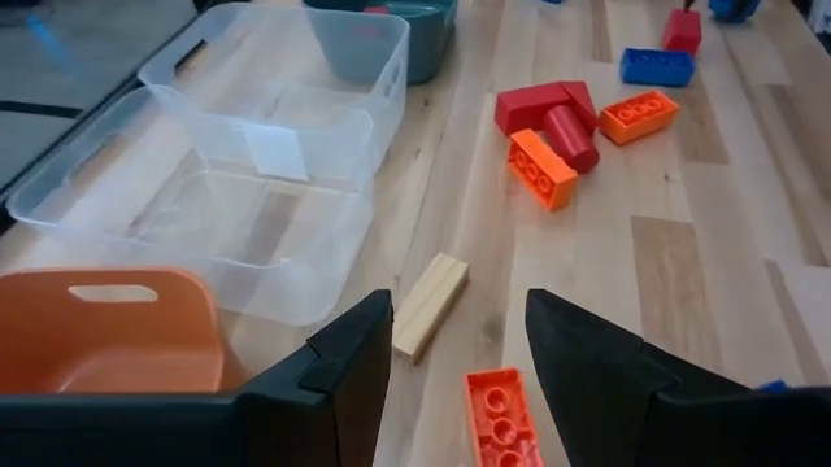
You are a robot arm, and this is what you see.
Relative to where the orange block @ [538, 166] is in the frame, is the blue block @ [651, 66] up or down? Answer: up
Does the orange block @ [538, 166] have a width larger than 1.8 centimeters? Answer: yes
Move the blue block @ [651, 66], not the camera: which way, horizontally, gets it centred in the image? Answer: left
